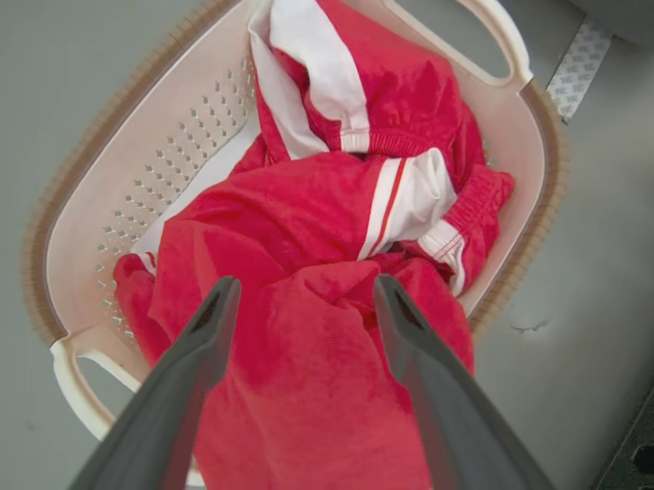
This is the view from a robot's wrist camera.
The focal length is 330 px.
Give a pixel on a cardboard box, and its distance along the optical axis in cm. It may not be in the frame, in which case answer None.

None

Locate any clothing and estimate the distance from the camera (cm). It may not be in the frame, in which case answer None.

(300, 224), 20.5 cm

